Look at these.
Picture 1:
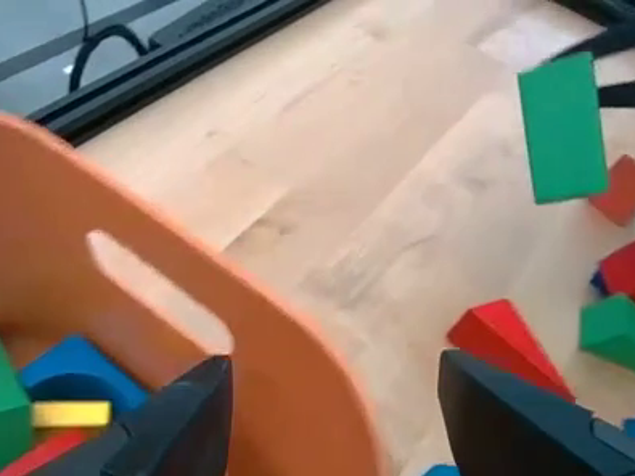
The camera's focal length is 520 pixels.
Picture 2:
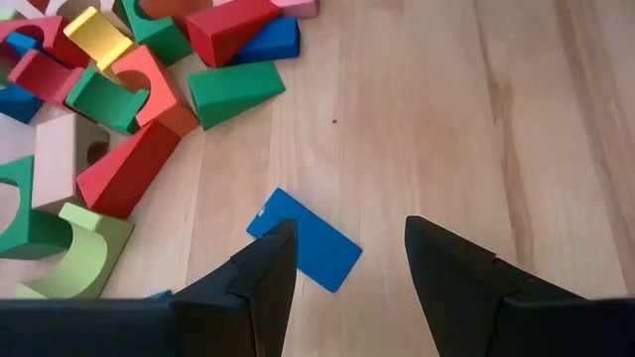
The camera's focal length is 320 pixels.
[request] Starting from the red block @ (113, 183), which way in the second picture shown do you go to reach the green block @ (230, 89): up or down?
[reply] up
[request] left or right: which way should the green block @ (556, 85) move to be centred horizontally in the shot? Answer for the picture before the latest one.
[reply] left
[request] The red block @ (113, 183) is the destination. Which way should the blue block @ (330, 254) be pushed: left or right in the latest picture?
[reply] left
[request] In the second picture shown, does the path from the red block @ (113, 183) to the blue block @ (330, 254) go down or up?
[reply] down
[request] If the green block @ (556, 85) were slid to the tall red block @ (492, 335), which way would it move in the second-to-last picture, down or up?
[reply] down
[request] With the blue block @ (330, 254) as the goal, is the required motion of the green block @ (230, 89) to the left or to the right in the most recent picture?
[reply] right
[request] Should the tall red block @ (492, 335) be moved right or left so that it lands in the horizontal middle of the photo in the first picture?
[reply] left
